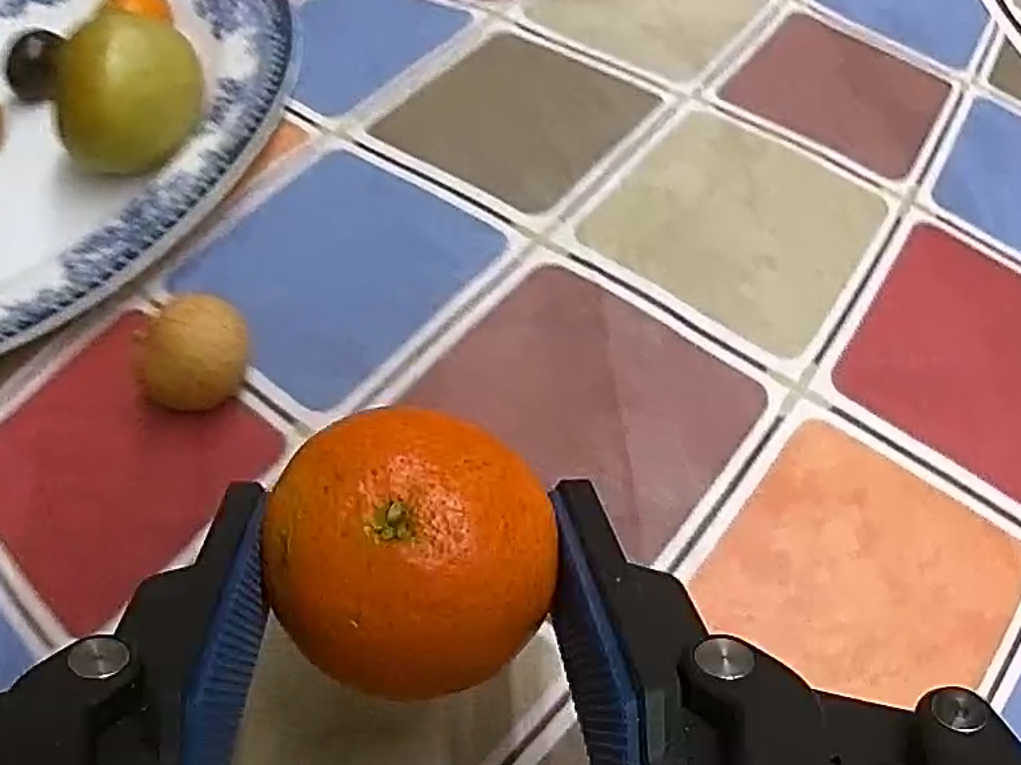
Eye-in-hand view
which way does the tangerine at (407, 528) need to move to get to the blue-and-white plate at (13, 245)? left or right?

left

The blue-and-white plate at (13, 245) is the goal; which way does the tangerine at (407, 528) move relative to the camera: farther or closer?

farther

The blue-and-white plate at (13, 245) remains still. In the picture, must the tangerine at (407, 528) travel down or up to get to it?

up

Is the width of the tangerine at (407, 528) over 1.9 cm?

Yep.

